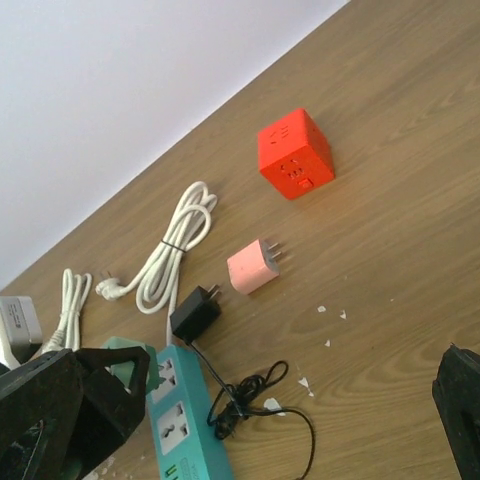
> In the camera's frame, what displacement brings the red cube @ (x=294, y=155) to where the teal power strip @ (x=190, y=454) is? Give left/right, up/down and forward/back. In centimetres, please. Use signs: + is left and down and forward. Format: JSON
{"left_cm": 9.1, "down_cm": 25.7, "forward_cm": -6.4}
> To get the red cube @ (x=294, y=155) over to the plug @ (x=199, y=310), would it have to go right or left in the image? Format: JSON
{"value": "left"}
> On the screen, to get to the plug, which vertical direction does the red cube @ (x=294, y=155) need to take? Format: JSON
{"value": "down"}
